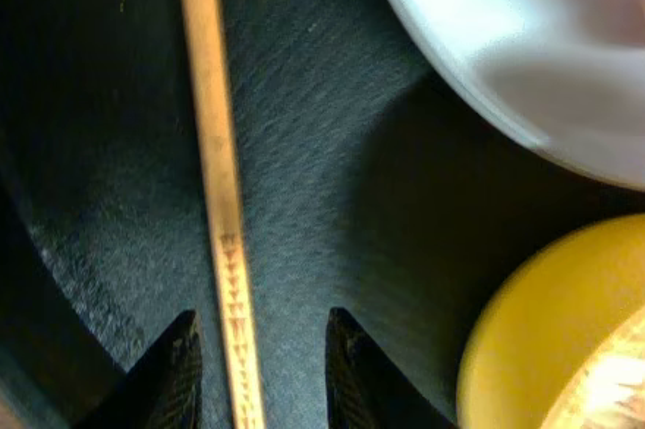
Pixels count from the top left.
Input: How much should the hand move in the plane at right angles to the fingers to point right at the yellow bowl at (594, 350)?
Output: right by 0.067 m, down by 0.004 m
